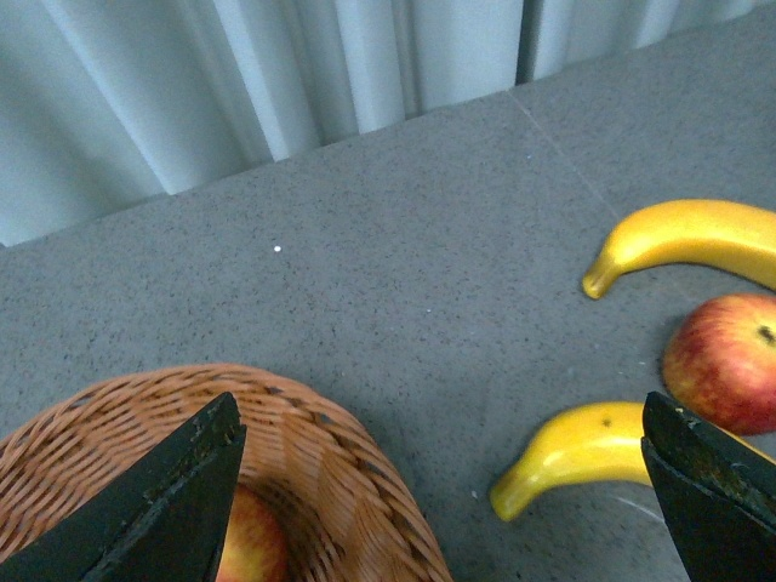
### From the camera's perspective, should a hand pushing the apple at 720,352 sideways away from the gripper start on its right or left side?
left

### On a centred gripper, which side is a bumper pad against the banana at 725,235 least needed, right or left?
left

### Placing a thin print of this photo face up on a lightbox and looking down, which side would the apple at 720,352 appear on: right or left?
right

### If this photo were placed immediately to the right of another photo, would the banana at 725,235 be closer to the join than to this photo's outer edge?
no

